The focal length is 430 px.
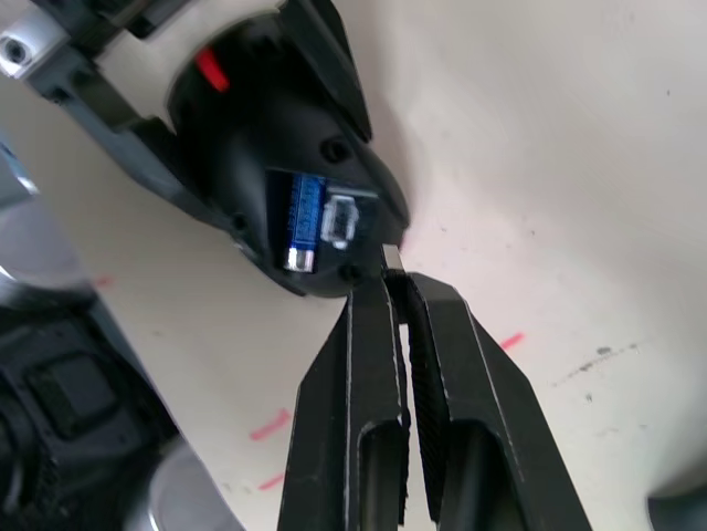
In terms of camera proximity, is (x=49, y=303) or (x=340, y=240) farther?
(x=49, y=303)

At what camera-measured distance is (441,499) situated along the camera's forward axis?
64mm

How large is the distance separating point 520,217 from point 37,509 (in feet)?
1.215

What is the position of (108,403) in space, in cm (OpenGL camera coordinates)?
(-19.3, -11.1, -33.8)

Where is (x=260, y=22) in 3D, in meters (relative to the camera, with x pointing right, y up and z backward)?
(-0.034, 0.086, -0.156)

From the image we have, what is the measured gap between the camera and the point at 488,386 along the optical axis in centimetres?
6.4

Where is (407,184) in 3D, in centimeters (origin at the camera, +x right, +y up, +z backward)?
(2.1, 3.1, -17.2)

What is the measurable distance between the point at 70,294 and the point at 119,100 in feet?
0.923

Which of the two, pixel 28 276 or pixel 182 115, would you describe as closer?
pixel 182 115

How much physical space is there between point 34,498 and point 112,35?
0.325 m

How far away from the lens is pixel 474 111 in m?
0.169

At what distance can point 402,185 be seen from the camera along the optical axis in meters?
0.172

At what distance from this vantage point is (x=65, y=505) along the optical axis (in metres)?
0.311

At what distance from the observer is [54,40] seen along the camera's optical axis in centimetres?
12.3

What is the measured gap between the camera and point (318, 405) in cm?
6.3

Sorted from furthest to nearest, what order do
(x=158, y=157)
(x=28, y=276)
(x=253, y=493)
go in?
1. (x=28, y=276)
2. (x=253, y=493)
3. (x=158, y=157)

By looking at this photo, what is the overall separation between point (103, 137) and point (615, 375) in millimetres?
198

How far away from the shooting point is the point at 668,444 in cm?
15.9

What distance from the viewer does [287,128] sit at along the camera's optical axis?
14.6 centimetres

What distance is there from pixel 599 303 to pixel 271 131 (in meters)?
0.135

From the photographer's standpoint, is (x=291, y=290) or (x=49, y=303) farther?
(x=49, y=303)

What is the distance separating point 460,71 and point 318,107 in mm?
62

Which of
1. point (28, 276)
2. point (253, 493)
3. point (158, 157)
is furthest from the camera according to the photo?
point (28, 276)
